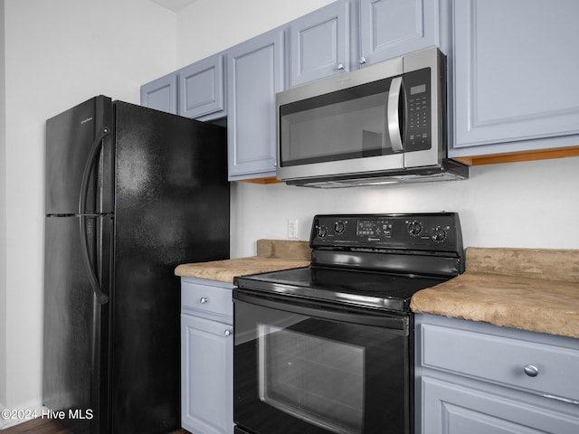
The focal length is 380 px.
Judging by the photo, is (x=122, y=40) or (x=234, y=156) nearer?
(x=234, y=156)

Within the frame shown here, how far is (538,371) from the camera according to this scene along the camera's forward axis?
0.98 metres

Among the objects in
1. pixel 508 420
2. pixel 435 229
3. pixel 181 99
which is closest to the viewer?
pixel 508 420

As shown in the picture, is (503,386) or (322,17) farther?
(322,17)

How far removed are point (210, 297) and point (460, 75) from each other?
4.63 ft

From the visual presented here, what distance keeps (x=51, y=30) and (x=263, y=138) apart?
5.17ft

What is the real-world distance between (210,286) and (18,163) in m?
1.40

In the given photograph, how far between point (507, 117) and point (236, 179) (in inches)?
52.5

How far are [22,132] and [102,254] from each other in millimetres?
1072

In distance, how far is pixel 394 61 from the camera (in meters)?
1.46

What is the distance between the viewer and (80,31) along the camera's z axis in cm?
250

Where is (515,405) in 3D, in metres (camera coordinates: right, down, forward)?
(0.60, 0.50, 1.02)

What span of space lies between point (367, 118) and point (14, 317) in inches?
87.4

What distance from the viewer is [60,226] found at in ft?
6.84

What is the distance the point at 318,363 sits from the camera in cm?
136

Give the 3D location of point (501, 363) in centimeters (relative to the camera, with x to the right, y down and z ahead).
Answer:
(57, 39, 104)

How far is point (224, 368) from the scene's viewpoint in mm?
1762

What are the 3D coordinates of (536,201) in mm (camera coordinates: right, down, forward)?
(962, -62, 1501)

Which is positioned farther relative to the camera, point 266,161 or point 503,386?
point 266,161

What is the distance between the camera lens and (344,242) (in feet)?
6.13

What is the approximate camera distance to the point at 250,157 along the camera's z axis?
2.04 m

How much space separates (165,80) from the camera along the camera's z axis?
2.55 meters

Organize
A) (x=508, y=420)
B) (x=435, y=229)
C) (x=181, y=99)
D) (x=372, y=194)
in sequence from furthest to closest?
1. (x=181, y=99)
2. (x=372, y=194)
3. (x=435, y=229)
4. (x=508, y=420)
